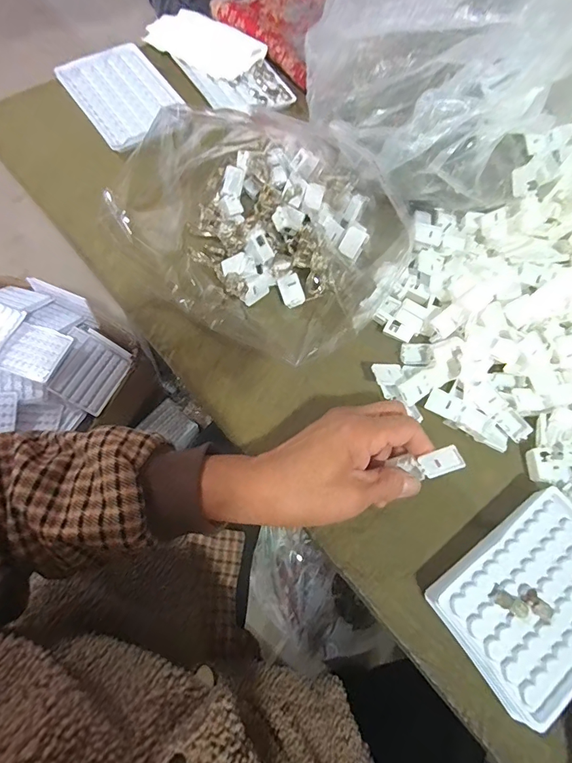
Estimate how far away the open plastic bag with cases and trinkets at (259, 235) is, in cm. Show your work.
Endpoints: (138, 144), (381, 302)
Actual size ≈ 26.0 cm
Size in the image = √((381 − 138)² + (302 − 144)²) = 290 px
Focal length ≈ 420 px
Distance = focal length × actual size ÷ size in the image = 420 × 26.0 ÷ 290 = 37.7 cm
